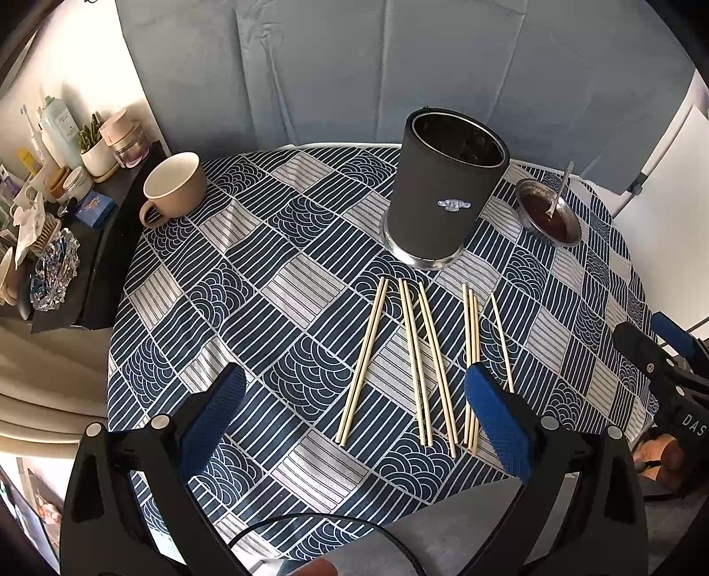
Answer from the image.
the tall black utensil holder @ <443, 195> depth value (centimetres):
23.9
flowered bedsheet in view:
no
